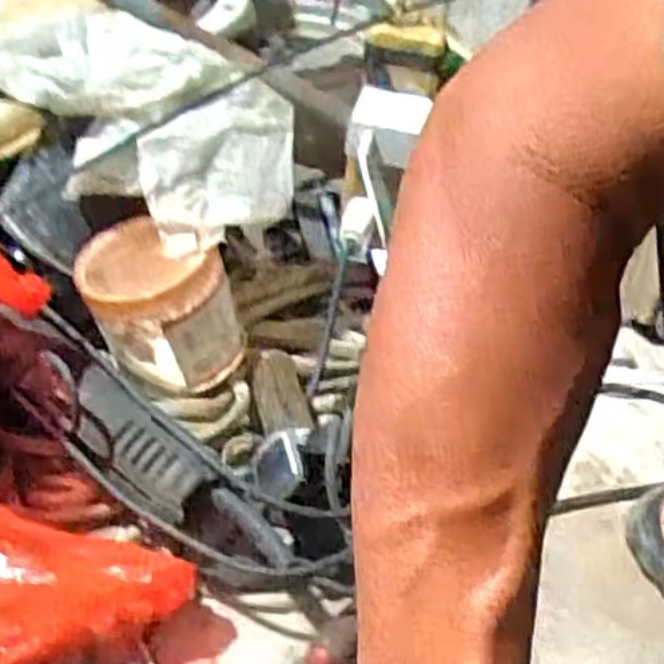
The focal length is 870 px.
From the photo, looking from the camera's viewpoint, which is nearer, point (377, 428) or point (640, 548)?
point (377, 428)

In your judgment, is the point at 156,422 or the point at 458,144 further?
the point at 156,422

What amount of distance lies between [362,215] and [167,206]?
0.15 m

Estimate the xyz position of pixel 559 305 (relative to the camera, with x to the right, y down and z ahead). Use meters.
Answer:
(0.066, -0.008, 0.253)

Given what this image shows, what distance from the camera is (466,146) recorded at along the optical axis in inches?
10.28

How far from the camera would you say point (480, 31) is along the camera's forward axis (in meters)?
1.20

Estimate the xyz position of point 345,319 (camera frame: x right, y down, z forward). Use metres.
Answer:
(0.011, -0.010, 0.721)

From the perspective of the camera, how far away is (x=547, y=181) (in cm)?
24.6

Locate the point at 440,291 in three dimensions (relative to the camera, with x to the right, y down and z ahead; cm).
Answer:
(3.2, -1.2, 25.8)

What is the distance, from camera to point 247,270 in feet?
2.50

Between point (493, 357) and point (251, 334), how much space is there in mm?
439

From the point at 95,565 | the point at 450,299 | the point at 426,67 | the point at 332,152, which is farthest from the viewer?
the point at 332,152

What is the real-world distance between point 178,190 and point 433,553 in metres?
0.40

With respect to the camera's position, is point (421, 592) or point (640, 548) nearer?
point (421, 592)

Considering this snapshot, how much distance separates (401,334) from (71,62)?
17.46 inches

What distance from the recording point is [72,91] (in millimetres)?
596

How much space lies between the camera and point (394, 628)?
0.861 ft

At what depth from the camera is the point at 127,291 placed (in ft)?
1.93

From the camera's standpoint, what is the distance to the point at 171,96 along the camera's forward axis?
60.4 cm

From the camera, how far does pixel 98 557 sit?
473 millimetres

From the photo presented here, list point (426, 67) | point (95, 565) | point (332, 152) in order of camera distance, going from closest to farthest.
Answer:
point (95, 565), point (426, 67), point (332, 152)

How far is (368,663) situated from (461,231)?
0.446 ft

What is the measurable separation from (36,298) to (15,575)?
0.17 meters
